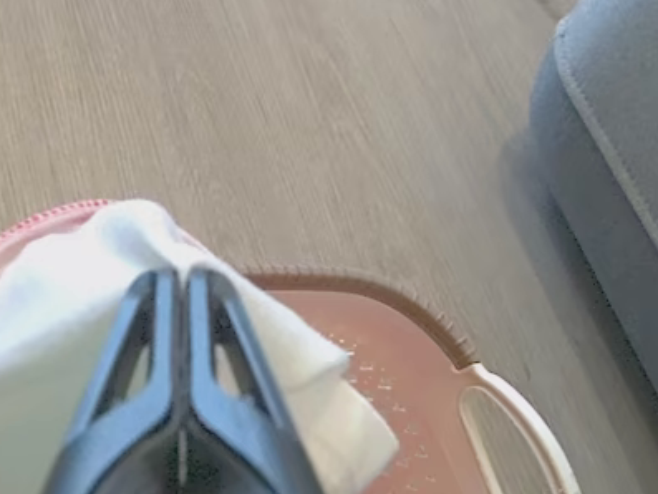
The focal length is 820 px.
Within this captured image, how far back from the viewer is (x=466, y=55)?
820mm

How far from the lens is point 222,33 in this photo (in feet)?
2.213

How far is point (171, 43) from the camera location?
64.1cm

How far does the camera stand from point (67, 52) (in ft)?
1.923

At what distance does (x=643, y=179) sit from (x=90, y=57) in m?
0.411

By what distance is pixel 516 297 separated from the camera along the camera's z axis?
68.4 cm

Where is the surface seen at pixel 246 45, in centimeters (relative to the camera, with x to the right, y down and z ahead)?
(-7.2, -17.2, 68.0)

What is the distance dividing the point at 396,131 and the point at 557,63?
0.139 metres

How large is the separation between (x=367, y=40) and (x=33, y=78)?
0.324 metres

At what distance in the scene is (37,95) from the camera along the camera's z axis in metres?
0.557

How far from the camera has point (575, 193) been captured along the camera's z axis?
2.180 ft

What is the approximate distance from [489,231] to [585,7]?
0.193 metres

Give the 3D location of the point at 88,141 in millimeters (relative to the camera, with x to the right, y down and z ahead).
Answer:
(-172, -75, 559)

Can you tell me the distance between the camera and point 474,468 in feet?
1.365

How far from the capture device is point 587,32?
0.635 m

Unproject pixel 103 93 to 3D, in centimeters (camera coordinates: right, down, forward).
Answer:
(-16.9, -11.5, 58.5)
